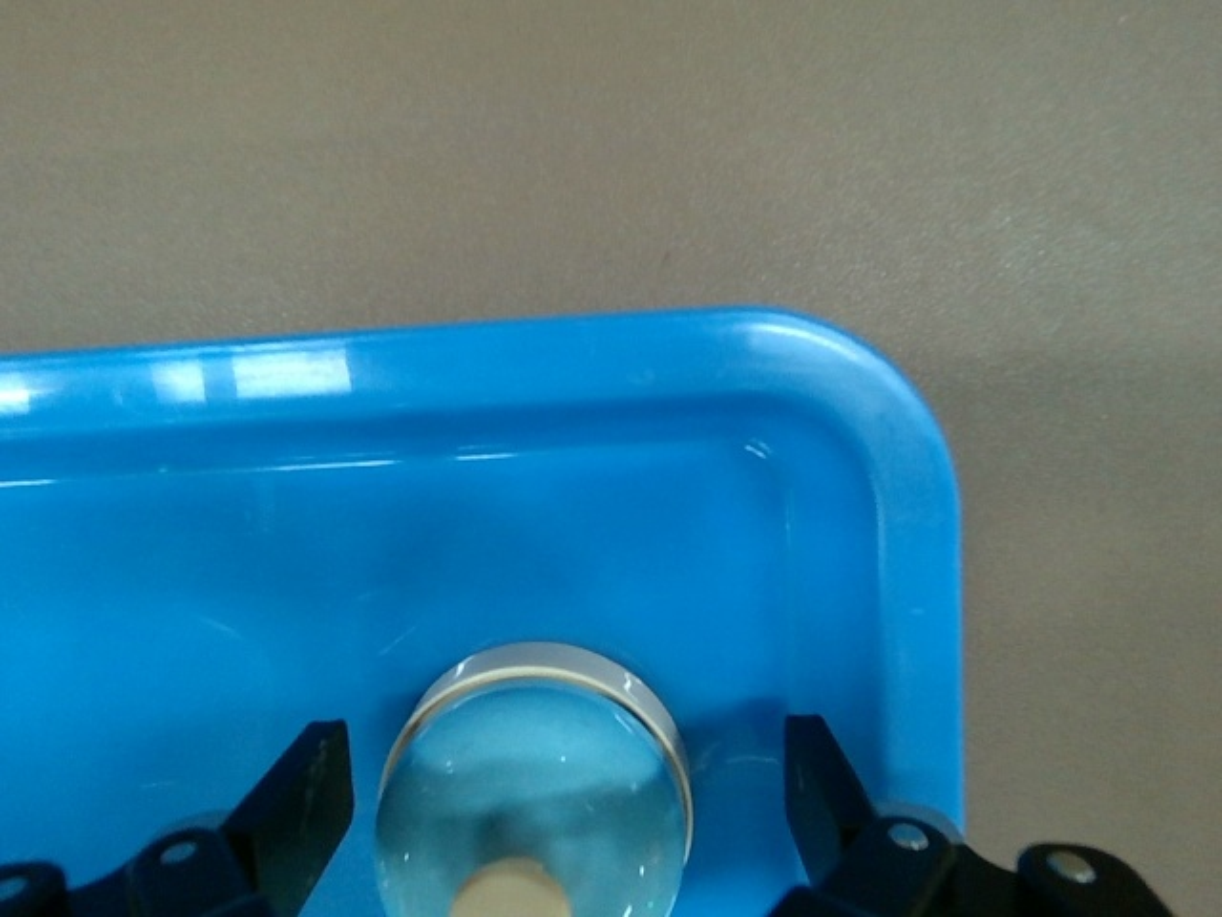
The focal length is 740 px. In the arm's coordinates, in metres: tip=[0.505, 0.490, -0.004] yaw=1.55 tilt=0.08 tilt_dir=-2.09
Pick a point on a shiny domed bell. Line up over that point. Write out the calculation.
Shiny domed bell: at (543, 755)
Where the gripper would land: (567, 730)
Error right in the image ≈ 0.001 m
Error up in the image ≈ 0.011 m (measured parallel to the ground, though from here the point appears below the landing spot)
Image right, in the arm's axes = (cos(yaw), sin(yaw)) = (cos(1.55), sin(1.55)) = (0.021, 1.000)
Image up, in the arm's axes = (-sin(yaw), cos(yaw)) = (-1.000, 0.021)
Move = error right × image right + error up × image up = 0.001 × (0.021, 1.000) + 0.011 × (-1.000, 0.021) = (-0.011, 0.001) m
New position = tip + move = (0.505, 0.490) + (-0.011, 0.001) = (0.494, 0.491) m
Length of the move = √((-0.011)² + 0.001²) = 0.011 m
Lined up to begin with (within 0.02 m)? 0.011 < 0.02, so yes
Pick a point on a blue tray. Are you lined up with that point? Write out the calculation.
Blue tray: at (573, 346)
Where the gripper would land: (567, 730)
Error right in the image ≈ 0.007 m
Error up in the image ≈ 0.082 m
Image right, in the arm's axes = (cos(yaw), sin(yaw)) = (cos(1.55), sin(1.55)) = (0.021, 1.000)
Image up, in the arm's axes = (-sin(yaw), cos(yaw)) = (-1.000, 0.021)
Move = error right × image right + error up × image up = 0.007 × (0.021, 1.000) + 0.082 × (-1.000, 0.021) = (-0.082, 0.009) m
New position = tip + move = (0.505, 0.490) + (-0.082, 0.009) = (0.423, 0.499) m
Length of the move = √((-0.082)² + 0.009²) = 0.082 m
Lined up (within 0.02 m)? 0.082 ≥ 0.02, so no
